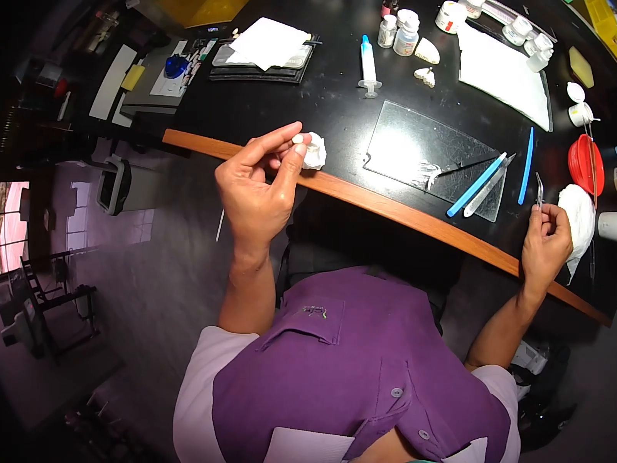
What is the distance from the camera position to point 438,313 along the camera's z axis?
21.08 inches

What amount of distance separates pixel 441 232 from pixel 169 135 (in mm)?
433

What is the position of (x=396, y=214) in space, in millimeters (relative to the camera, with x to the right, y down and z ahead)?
(108, -22, 276)

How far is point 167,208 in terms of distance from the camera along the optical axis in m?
1.16

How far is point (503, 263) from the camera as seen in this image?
0.25 meters

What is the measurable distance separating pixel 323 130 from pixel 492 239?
0.908 ft

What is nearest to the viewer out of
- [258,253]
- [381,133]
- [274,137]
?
[274,137]

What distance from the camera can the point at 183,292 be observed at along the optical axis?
50.16 inches

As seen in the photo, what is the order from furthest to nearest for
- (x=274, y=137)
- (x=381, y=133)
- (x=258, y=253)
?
(x=381, y=133) → (x=258, y=253) → (x=274, y=137)

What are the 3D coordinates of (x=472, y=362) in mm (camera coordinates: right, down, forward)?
(304, 249, 314)

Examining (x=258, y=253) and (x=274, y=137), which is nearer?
(x=274, y=137)

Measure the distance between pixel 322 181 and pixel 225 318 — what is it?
24.6 cm

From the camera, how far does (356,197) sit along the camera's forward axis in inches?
11.10

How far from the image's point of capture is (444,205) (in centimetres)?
26.5

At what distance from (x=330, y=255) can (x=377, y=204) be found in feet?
0.89

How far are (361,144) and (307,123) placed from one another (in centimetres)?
7.6

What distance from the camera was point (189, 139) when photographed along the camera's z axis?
1.015 ft

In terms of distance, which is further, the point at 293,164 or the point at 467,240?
the point at 467,240

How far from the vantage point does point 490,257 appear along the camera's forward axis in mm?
253

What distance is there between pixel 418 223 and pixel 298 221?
0.35 meters

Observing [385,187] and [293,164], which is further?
[385,187]

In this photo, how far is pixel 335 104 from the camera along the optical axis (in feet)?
0.92

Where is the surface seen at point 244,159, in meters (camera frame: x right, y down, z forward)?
(-0.060, -0.066, 0.206)
